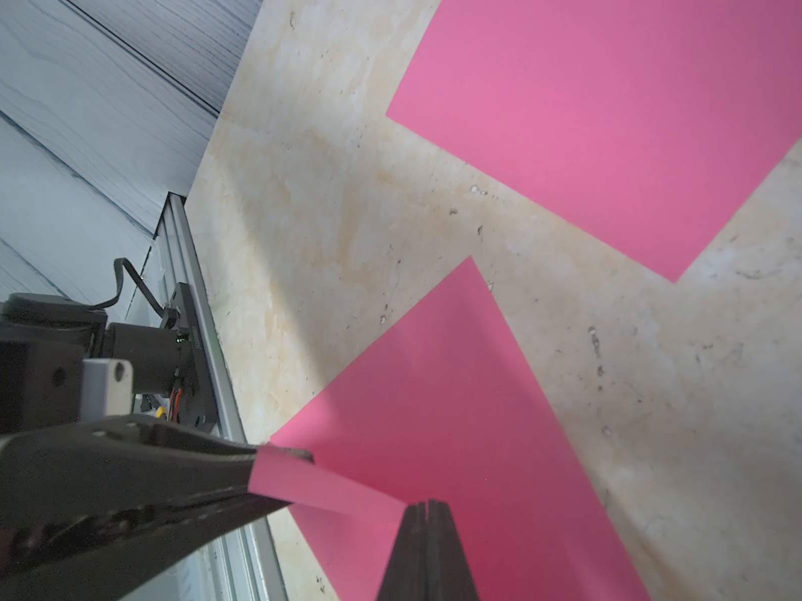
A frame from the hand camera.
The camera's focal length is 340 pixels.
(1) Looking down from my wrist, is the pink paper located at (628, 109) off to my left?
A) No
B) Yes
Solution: A
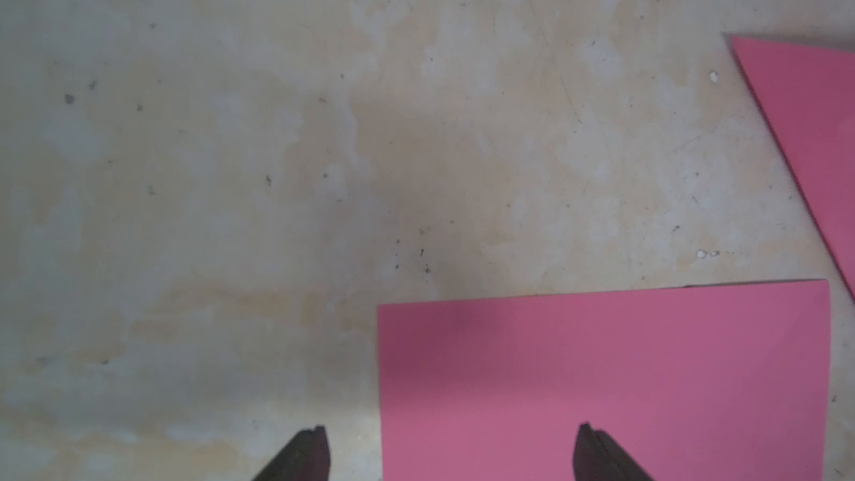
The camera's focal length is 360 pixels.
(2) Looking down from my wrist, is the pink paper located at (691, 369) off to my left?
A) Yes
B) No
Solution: B
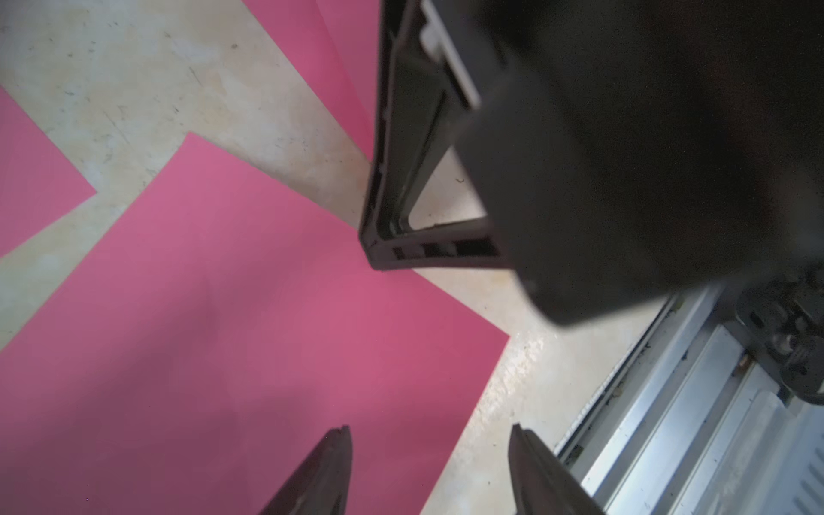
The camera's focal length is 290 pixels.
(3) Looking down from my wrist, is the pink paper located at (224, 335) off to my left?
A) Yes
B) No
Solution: A
